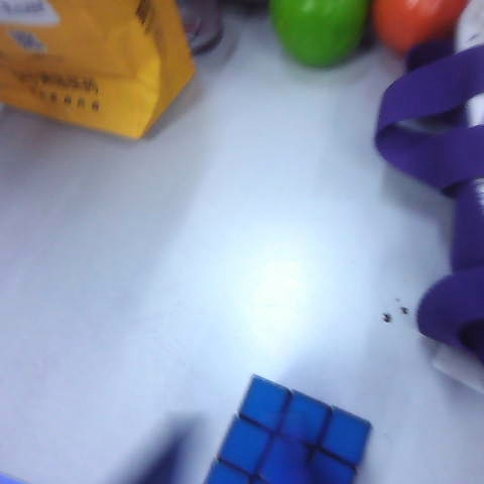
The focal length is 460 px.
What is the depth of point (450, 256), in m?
0.299
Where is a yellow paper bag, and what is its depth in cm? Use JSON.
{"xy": [103, 65], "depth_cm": 32.3}
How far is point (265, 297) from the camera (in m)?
0.297
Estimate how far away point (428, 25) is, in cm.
34.3
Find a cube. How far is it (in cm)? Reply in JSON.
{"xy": [347, 433], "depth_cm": 19.7}
